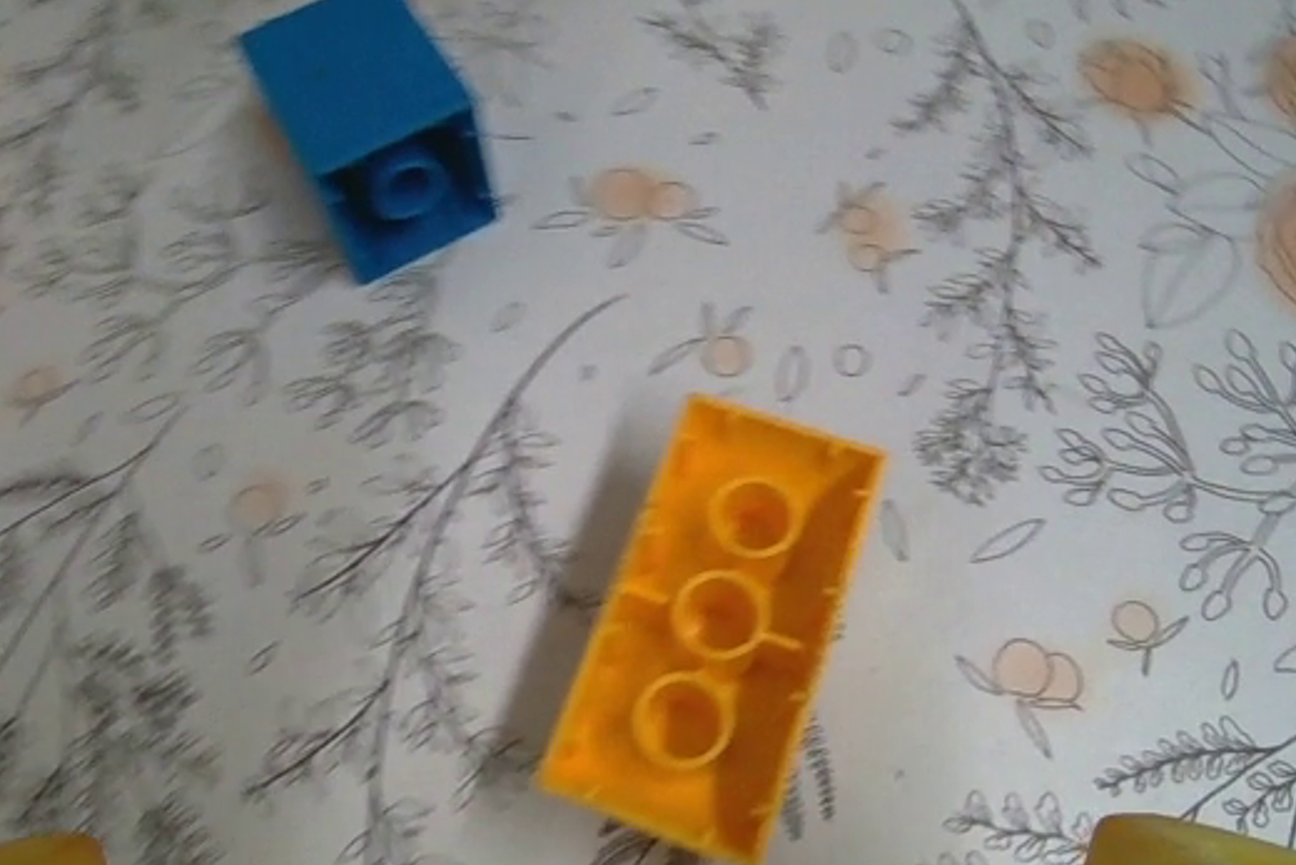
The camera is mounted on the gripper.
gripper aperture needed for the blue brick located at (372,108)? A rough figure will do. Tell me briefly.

3 cm or so.

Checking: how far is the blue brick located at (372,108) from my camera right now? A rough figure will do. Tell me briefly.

Approximately 17 cm.

